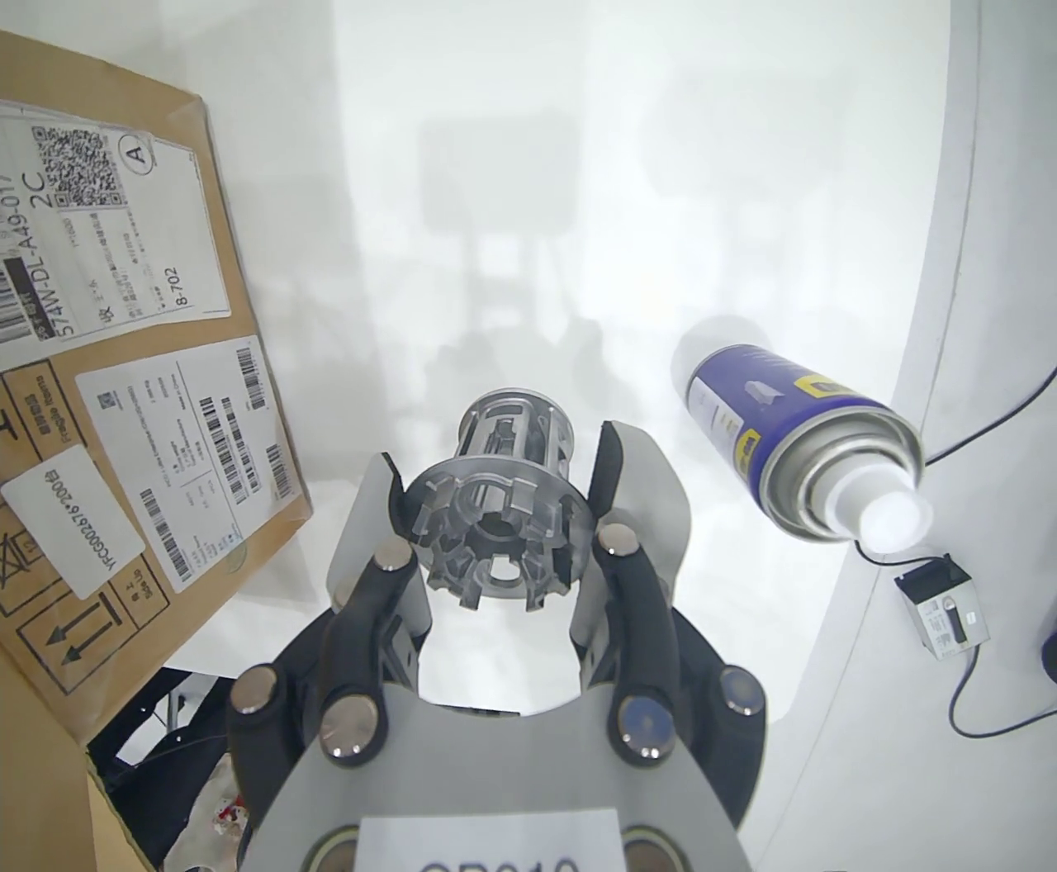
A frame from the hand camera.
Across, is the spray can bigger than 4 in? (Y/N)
N
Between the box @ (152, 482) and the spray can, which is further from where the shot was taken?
The box
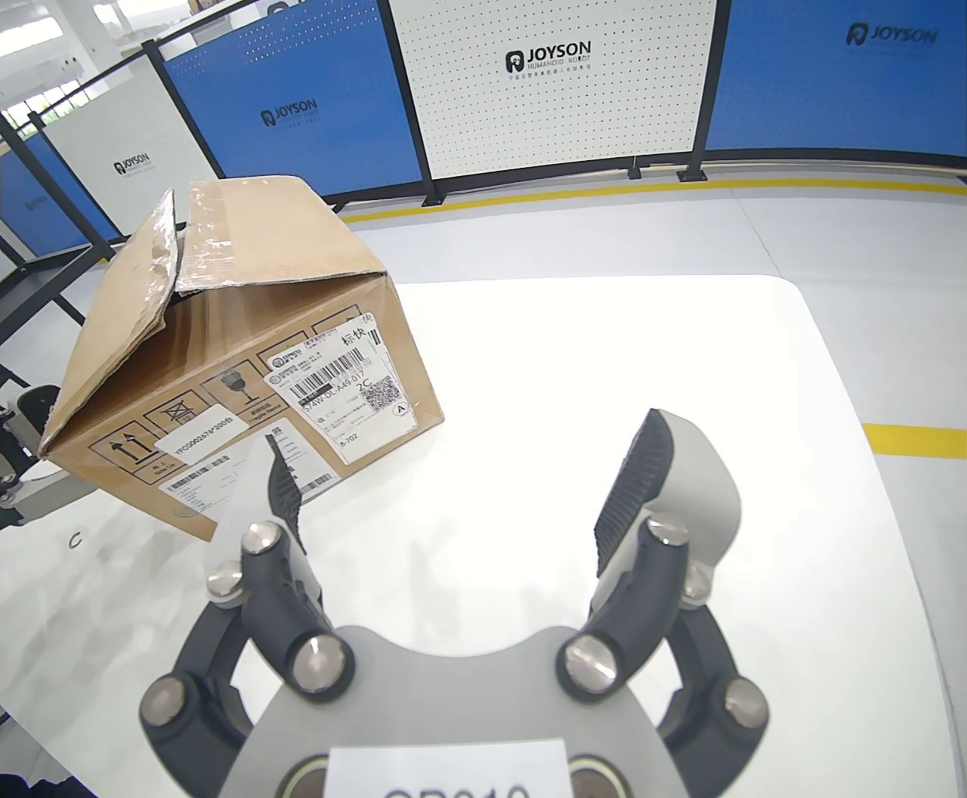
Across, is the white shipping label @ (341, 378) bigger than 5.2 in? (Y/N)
N
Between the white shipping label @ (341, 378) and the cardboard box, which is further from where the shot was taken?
The white shipping label
